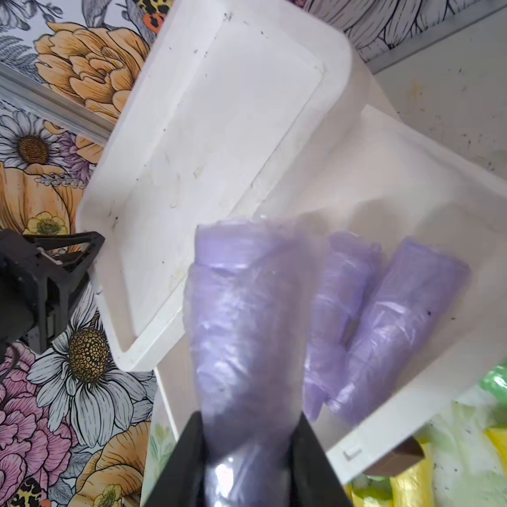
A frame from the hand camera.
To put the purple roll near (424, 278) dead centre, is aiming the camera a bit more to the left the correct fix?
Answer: No
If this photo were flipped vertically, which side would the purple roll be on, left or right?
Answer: Right
